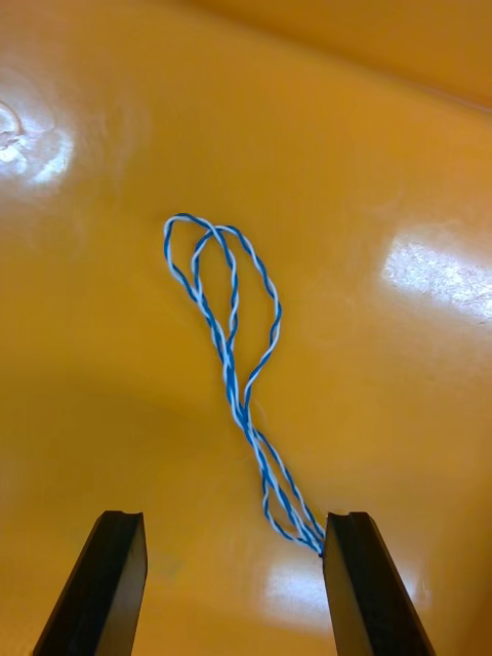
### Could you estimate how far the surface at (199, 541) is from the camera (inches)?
About 6.5 in.

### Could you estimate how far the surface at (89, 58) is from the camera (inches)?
About 5.2 in.

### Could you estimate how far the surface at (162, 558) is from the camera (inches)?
About 6.5 in.

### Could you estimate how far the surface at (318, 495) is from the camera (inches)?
About 6.4 in.

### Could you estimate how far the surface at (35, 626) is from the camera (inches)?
About 6.7 in.

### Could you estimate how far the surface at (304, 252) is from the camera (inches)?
About 5.7 in.

